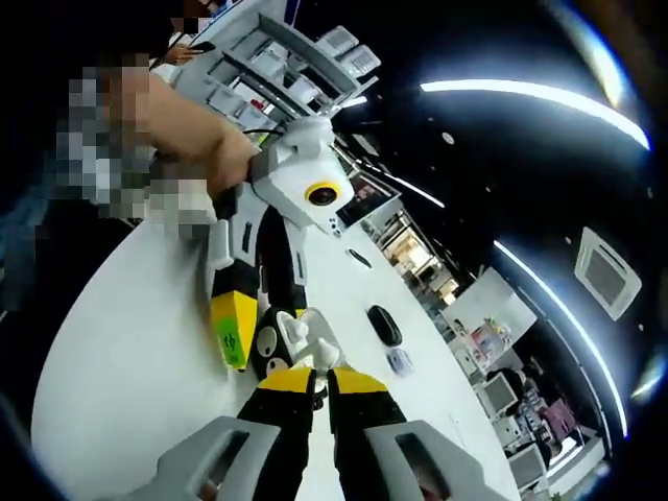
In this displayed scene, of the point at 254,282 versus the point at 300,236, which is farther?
the point at 300,236

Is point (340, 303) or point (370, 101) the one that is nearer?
point (340, 303)

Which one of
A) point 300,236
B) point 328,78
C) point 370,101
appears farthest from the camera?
point 370,101

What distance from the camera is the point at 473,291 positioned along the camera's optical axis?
445.2 centimetres

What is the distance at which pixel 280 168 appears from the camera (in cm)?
14.9

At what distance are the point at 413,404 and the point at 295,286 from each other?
0.871 feet

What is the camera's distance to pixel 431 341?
2.209 feet

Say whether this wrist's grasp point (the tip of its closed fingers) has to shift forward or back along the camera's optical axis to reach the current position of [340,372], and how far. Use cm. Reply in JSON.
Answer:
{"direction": "back", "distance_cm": 2.5}

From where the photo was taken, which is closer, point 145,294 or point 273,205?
point 145,294

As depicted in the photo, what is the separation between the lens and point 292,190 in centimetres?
16.3

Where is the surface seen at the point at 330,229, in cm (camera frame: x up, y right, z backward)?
(10.2, 1.4, -62.6)

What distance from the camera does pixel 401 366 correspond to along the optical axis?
0.31 metres

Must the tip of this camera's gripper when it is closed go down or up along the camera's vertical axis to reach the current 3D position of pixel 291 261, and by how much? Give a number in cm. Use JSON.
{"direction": "up", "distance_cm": 5.8}

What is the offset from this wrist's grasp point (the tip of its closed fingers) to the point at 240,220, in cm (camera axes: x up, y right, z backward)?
(8.6, -7.0, -1.5)

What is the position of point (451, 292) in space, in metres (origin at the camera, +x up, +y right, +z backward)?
(-0.706, 3.161, -4.859)

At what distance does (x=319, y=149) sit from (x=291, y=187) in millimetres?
36

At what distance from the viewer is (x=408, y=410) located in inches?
9.61

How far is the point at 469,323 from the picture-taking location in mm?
4097

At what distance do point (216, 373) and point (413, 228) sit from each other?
579.9 cm

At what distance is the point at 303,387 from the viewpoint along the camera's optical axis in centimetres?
8.5

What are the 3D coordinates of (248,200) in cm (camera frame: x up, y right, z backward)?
(4.9, -5.8, -15.6)

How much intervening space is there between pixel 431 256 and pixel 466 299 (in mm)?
1414

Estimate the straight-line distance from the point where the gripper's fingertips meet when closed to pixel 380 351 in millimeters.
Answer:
229

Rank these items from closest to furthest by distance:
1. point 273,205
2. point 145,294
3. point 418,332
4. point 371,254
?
1. point 145,294
2. point 273,205
3. point 418,332
4. point 371,254

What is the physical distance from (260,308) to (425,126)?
3.73 meters

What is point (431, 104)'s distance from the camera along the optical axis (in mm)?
2134

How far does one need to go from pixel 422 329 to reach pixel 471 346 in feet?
10.79
